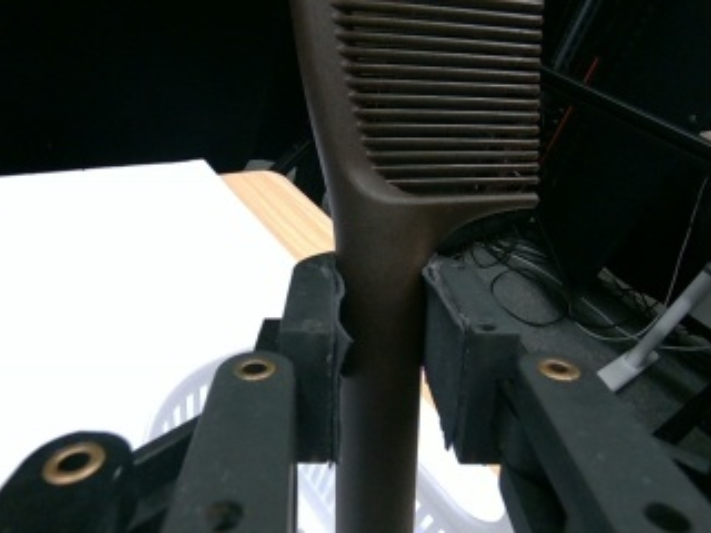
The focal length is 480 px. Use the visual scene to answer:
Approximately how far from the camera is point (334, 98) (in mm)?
85

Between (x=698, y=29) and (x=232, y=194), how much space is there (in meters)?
1.366

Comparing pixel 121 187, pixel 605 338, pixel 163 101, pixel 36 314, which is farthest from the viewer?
pixel 605 338

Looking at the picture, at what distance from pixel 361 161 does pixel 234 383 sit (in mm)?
44

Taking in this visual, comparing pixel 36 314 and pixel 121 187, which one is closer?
pixel 36 314

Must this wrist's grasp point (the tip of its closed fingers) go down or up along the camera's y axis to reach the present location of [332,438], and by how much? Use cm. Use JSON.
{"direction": "down", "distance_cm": 2.1}

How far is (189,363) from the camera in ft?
0.995

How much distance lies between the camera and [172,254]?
38.0cm

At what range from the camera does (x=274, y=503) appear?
47 mm

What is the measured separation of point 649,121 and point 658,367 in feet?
3.352

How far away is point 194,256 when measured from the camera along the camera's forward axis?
386 mm

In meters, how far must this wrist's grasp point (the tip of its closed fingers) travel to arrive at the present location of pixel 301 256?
0.330

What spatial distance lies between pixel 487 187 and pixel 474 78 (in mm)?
20

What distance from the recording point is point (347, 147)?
0.086 m

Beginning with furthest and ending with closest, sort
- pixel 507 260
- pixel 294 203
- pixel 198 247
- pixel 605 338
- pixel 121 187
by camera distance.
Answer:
1. pixel 507 260
2. pixel 605 338
3. pixel 294 203
4. pixel 121 187
5. pixel 198 247

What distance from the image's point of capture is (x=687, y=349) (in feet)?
5.056

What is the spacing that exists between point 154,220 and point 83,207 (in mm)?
58

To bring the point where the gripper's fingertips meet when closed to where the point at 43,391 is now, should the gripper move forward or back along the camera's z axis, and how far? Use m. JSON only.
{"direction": "forward", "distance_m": 0.148}

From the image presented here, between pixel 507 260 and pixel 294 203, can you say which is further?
pixel 507 260

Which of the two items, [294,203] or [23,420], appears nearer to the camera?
[23,420]

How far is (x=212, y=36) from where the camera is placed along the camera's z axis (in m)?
0.764

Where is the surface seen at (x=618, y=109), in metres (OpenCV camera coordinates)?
(0.449, -0.268, 0.834)

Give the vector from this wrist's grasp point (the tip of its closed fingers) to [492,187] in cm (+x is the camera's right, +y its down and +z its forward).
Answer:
(2.1, -2.1, -1.9)

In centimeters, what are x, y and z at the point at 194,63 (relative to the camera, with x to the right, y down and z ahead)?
(-26.1, -32.9, 77.0)

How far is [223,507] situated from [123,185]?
446 mm

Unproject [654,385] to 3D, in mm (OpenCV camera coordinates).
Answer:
(882, 351, 1450)

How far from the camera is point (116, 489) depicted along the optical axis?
5.3cm
